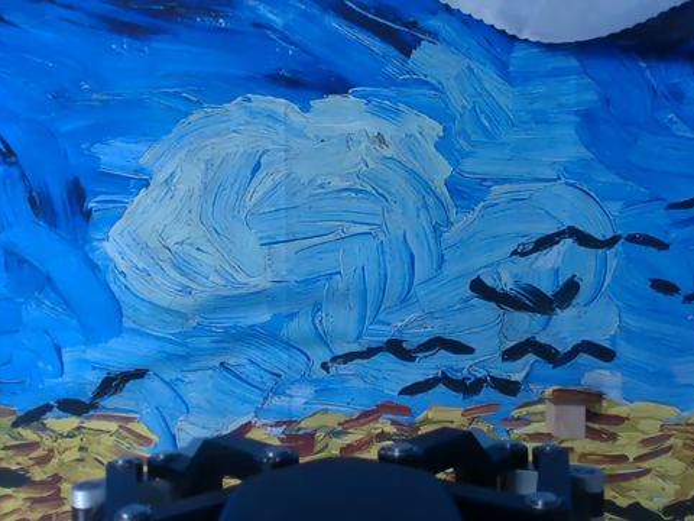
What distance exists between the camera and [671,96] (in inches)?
16.91

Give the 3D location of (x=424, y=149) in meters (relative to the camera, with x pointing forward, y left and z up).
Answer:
(0.429, -0.051, 0.073)

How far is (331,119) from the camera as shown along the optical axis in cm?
42.7

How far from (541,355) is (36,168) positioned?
0.350 meters

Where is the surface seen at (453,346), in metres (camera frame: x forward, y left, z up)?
(0.429, -0.070, -0.057)

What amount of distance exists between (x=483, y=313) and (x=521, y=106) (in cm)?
13.8

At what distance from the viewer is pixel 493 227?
430mm

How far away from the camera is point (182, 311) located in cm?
42.6

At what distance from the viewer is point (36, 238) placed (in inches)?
16.73

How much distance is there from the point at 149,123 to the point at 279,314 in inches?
5.92

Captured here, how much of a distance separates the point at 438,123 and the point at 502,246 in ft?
0.299

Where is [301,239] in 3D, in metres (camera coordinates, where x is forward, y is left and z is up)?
(0.428, 0.030, 0.014)

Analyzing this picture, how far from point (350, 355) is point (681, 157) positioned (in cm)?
25.4

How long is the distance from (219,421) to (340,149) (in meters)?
0.195

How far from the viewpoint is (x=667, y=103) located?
1.409ft

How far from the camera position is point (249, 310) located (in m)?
0.426

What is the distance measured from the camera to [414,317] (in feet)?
1.406

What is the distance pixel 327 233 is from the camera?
1.404 feet
